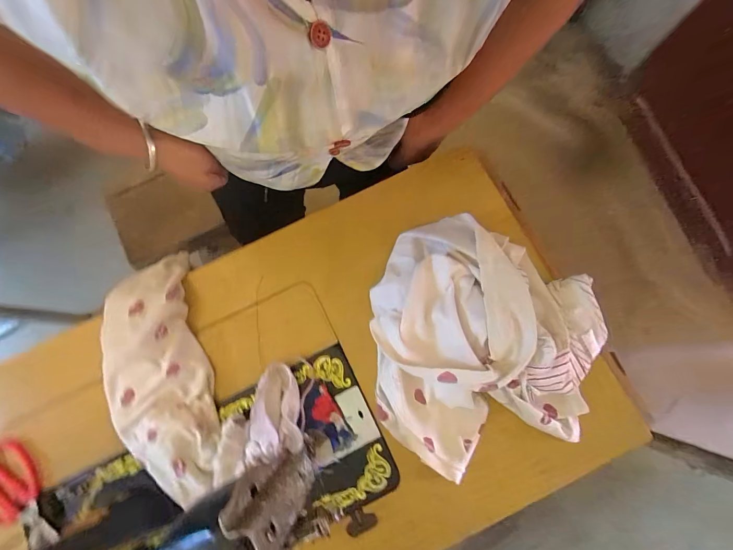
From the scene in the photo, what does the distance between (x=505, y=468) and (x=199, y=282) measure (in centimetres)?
43.0

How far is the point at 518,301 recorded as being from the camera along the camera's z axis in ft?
1.129

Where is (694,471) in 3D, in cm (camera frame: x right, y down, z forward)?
(45.2, 27.2, 44.4)

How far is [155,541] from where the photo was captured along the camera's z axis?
22.9 centimetres

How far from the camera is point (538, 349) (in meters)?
0.342

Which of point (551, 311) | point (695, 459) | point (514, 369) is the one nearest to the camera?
point (514, 369)

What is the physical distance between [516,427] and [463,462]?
0.239 feet

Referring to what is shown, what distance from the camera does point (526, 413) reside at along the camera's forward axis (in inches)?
13.91

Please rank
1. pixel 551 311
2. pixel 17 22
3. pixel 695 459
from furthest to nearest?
pixel 695 459 > pixel 551 311 > pixel 17 22

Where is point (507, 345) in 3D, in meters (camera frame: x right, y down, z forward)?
(0.148, 0.074, 0.339)

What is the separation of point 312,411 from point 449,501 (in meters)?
0.186

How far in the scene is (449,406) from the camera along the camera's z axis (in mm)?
367

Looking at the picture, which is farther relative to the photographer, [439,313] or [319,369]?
[319,369]

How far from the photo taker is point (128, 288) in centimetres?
40.5

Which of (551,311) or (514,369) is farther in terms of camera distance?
(551,311)

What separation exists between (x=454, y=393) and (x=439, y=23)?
1.077ft

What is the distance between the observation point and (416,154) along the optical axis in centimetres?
48.9

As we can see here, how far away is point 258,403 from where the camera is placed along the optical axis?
0.356 meters

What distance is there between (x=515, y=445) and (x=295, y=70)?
0.417 m

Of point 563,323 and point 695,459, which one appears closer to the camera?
point 563,323

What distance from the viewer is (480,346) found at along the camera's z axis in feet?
1.126

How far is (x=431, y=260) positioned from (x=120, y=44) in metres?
0.300

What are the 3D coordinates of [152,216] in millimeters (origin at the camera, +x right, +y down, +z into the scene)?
(-498, -135, 754)
